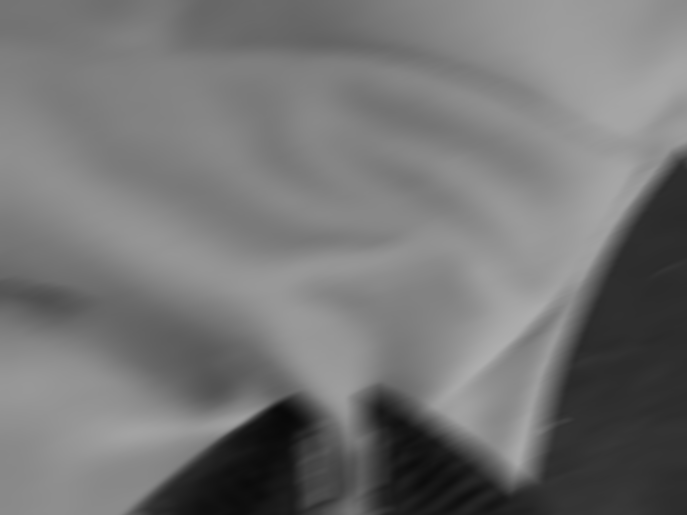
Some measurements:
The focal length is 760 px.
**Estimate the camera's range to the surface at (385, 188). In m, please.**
~0.142 metres.

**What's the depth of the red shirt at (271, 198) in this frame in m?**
~0.142 metres.

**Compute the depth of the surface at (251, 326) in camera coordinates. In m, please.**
~0.140 metres.

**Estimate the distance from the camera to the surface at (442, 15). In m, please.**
~0.138 metres.

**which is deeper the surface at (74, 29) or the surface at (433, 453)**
The surface at (74, 29).

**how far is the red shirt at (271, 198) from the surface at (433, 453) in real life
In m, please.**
~0.057 metres.

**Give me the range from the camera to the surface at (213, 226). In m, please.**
~0.141 metres.

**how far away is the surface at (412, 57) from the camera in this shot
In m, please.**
~0.139 metres.

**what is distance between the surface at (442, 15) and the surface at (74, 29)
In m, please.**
~0.066 metres.

